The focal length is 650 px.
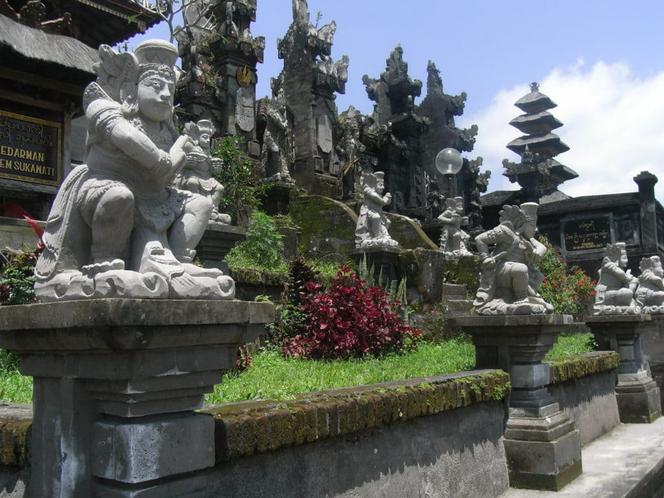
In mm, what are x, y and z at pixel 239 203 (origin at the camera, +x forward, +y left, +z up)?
(12028, 1719, 846)

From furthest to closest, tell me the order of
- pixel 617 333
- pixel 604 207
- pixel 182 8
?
pixel 604 207 → pixel 182 8 → pixel 617 333

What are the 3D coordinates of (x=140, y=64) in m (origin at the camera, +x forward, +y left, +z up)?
(3.15, 0.93, 0.89)

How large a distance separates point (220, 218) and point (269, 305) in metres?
4.51

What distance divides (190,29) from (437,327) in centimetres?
1148

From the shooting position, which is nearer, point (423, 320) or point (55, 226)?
point (55, 226)

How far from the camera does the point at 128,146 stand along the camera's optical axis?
115 inches

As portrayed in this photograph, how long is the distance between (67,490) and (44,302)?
31.3 inches

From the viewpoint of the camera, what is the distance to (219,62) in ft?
55.8

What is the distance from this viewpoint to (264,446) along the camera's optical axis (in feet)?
10.7

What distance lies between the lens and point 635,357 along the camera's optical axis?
32.5 feet

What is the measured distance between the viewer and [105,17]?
41.8 ft

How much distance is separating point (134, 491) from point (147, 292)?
2.54 ft

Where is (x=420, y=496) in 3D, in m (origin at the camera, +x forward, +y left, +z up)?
(4.53, -0.62, -1.75)

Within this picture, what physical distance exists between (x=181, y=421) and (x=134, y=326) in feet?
1.72

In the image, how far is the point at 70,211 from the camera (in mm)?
2969

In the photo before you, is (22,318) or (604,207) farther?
(604,207)

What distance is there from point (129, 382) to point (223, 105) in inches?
587

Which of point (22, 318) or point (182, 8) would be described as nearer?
point (22, 318)

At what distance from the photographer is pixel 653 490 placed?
6478 millimetres

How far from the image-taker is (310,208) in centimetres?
1410

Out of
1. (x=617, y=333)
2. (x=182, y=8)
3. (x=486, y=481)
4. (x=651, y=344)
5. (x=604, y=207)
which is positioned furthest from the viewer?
(x=604, y=207)

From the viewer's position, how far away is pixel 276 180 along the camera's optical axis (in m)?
14.6
